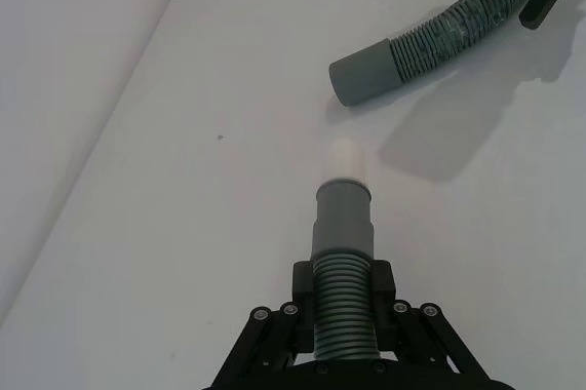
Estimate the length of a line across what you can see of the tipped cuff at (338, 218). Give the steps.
True size ≈ 2.3 cm
Opposite edges: (316, 218), (369, 218)
Apparent size = 369 - 316 = 53 px
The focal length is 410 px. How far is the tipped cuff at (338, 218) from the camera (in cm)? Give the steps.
Depth = focal length * true size / apparent size = 410 * 2.3 / 53 = 17.8 cm
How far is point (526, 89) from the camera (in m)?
0.251
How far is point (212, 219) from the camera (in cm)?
31.2
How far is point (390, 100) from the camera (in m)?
0.290
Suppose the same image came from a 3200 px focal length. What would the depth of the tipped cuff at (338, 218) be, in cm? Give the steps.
Depth = focal length * true size / apparent size = 3200 * 2.3 / 53 = 138.9 cm
